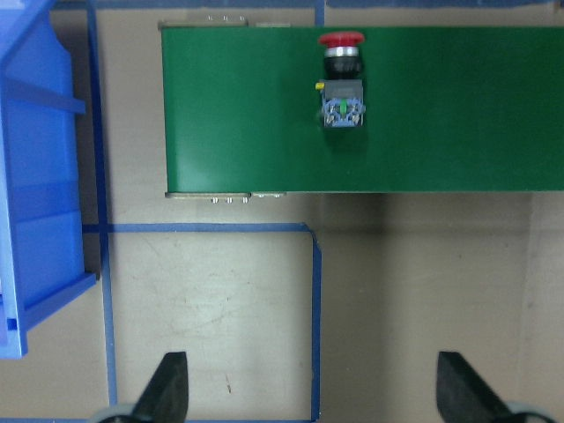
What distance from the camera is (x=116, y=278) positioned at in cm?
46.7

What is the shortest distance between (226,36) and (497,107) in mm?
254

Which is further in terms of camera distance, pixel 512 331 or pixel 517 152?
pixel 512 331

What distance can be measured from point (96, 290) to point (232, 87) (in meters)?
0.28

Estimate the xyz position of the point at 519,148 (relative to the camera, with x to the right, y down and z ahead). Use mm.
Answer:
(216, -60, 376)

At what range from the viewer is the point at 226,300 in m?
0.47

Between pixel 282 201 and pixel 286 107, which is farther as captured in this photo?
pixel 282 201

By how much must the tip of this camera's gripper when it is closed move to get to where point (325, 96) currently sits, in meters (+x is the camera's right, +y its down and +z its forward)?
(0.024, -0.160, 0.199)

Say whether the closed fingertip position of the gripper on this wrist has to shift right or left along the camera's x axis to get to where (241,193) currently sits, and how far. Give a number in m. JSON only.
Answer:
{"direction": "left", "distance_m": 0.053}

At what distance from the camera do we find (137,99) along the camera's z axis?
44.0 centimetres

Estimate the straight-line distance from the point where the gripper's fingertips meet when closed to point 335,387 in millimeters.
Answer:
358

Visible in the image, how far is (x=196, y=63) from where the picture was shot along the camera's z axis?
14.51 inches

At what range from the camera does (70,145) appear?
43.0 cm

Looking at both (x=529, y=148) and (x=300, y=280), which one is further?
(x=300, y=280)

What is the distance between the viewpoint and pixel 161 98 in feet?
1.44

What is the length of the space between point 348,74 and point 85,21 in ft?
0.94

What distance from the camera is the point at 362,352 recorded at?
1.564 ft

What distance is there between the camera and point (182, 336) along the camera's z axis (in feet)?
1.56

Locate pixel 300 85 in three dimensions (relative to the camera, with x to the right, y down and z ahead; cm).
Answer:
(1.5, -11.6, 37.1)

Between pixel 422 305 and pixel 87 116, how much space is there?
42.8 cm

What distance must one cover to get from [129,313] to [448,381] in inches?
16.32

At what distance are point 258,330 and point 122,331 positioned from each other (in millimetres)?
158

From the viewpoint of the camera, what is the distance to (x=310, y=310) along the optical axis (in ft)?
1.54

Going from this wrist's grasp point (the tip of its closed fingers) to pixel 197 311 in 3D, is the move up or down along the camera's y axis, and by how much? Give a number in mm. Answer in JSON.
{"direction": "down", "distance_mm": 56}

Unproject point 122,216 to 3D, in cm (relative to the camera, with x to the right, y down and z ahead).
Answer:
(-18.2, 0.4, 45.8)

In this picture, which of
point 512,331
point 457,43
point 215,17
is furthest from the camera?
point 512,331

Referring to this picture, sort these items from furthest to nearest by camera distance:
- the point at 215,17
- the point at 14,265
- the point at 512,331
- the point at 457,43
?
the point at 512,331
the point at 215,17
the point at 457,43
the point at 14,265
